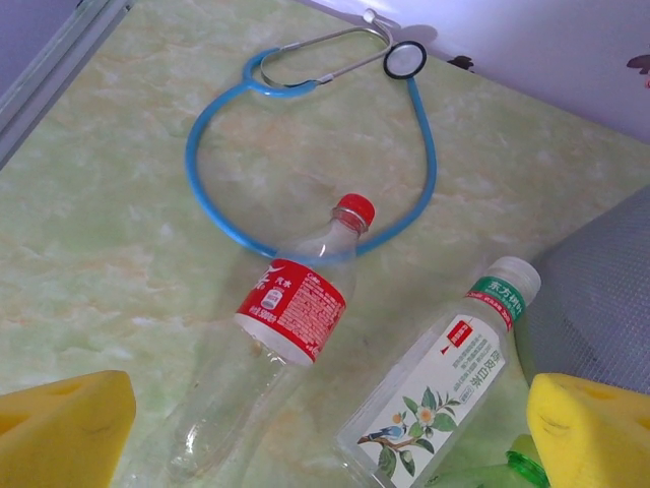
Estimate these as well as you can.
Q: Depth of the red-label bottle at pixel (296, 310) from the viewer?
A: 9.7 inches.
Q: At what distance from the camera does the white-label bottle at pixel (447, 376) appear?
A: 9.9 inches.
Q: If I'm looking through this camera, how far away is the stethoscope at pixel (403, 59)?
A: 16.8 inches.
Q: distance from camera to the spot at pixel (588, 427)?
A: 2.8 inches.
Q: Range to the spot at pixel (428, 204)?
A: 14.8 inches.
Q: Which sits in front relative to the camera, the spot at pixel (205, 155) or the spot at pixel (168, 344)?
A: The spot at pixel (168, 344).
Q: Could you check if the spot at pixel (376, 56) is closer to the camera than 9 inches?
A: No.
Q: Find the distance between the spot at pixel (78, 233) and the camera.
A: 11.6 inches.
